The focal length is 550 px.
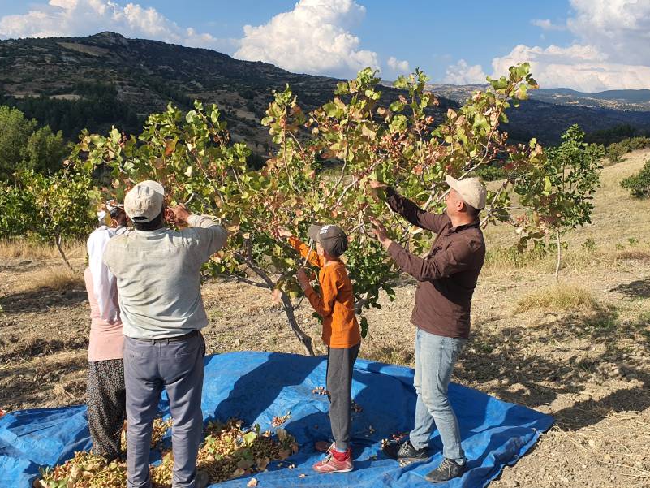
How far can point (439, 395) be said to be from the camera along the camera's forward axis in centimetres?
324

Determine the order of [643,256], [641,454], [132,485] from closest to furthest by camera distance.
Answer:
1. [132,485]
2. [641,454]
3. [643,256]

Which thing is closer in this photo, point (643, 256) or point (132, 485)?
point (132, 485)

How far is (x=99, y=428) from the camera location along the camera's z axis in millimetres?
3573

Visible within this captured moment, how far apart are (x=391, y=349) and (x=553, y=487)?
10.1 ft

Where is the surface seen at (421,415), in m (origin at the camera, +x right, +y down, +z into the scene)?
(0.62, 1.10, 3.52)

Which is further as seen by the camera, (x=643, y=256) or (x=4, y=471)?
(x=643, y=256)

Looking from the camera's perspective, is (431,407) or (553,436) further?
(553,436)

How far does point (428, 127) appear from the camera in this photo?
14.7 ft

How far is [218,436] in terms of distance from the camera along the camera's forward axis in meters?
3.99

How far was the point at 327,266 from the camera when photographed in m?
3.25

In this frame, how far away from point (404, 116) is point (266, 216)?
127 cm

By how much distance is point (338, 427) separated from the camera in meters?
3.40

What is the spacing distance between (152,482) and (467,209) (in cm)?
252

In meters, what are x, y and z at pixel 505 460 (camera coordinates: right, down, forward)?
(1.20, 1.44, 3.64)

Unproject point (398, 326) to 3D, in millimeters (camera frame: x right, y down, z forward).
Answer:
(1031, 1153, 7735)

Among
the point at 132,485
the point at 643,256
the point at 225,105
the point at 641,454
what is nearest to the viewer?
the point at 132,485

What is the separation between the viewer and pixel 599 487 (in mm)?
3454

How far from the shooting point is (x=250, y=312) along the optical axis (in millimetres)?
8666

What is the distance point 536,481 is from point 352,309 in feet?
5.39

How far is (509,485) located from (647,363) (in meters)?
2.94

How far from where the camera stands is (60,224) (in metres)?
11.1

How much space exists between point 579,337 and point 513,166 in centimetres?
337
